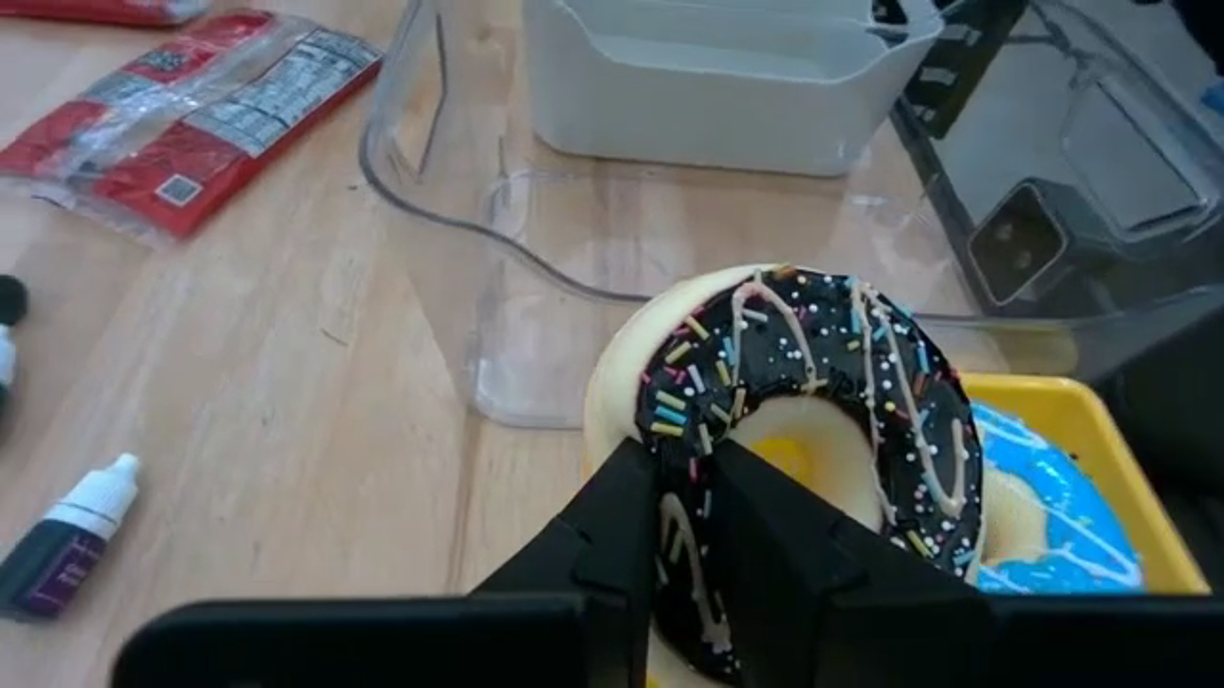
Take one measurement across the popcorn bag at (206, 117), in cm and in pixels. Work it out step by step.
Real size ≈ 16.1 cm
Edges: (71, 207), (334, 32)
Apparent size = √((334 − 71)² + (207 − 32)²) = 316 px
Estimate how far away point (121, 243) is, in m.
0.26
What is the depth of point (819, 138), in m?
0.32
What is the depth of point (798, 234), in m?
0.31
